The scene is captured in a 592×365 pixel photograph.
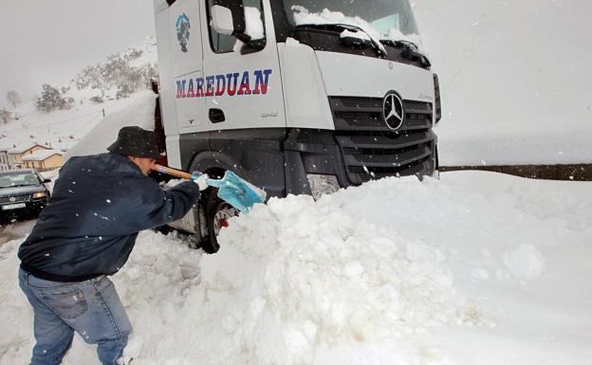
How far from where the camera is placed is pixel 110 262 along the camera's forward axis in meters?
2.25

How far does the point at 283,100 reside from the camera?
2.91 metres

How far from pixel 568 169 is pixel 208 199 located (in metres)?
6.39

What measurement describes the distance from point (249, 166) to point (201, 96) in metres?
1.05

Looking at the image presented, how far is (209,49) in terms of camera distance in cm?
346

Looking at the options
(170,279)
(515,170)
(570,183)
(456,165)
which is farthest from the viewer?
(456,165)

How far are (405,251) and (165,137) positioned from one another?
10.8 ft

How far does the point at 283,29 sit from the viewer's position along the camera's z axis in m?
2.89

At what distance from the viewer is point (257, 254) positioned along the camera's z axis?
2605mm

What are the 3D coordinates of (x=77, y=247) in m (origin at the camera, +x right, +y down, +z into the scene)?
(-1.29, 0.39, 2.10)

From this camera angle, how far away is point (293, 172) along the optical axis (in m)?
2.85

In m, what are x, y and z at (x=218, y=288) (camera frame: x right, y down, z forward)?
(-0.61, 0.84, 2.81)

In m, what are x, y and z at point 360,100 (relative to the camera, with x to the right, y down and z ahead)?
(0.56, -0.71, 3.04)

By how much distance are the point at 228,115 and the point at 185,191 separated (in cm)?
122

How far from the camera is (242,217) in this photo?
2.80 meters

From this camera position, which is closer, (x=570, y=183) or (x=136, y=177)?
(x=136, y=177)

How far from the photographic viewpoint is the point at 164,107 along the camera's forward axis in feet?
14.0

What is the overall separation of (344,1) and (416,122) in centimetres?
137

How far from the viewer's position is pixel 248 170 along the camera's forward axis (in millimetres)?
3150

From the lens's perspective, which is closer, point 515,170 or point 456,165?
point 515,170

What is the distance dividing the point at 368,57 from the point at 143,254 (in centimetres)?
334

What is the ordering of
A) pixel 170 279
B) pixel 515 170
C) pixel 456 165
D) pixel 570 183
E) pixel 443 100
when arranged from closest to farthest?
pixel 170 279, pixel 570 183, pixel 515 170, pixel 456 165, pixel 443 100

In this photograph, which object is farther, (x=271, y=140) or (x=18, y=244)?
(x=18, y=244)
